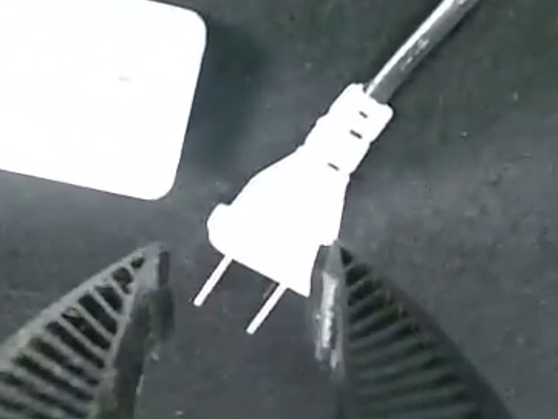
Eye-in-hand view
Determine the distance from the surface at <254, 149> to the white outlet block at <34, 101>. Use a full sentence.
The straight-line distance between the surface at <254, 149> and the white outlet block at <34, 101> is 4.4 cm.
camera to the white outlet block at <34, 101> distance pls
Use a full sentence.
From where the picture was taken, the white outlet block at <34, 101> is about 11.0 cm away.
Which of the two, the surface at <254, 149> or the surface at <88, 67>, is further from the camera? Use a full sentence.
When the surface at <254, 149> and the surface at <88, 67> are compared by camera distance, the farther is the surface at <254, 149>.
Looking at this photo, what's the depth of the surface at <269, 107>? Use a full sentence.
From the viewpoint of this photo, the surface at <269, 107> is 13.2 cm away.
